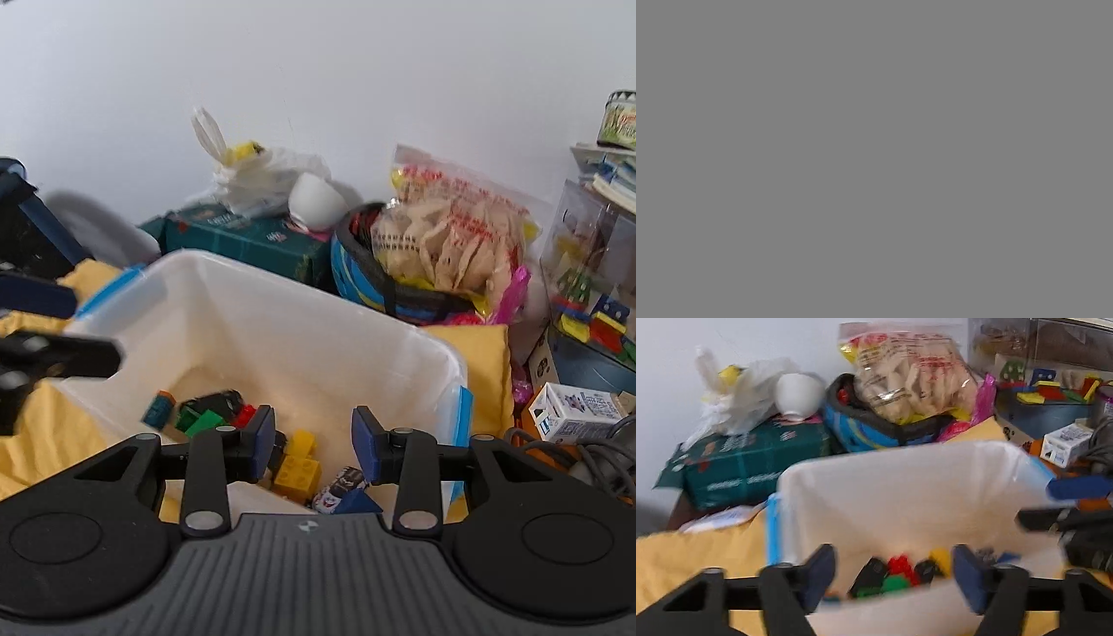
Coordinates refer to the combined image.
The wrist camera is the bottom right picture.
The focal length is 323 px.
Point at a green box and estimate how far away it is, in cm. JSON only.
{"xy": [752, 465], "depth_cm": 47.9}
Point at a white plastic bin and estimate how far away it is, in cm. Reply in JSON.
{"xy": [894, 483], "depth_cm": 35.2}
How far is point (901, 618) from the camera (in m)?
0.232
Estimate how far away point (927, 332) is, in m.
0.614
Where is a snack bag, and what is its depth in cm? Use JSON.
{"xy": [911, 375], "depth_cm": 51.8}
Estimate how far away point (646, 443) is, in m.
0.567
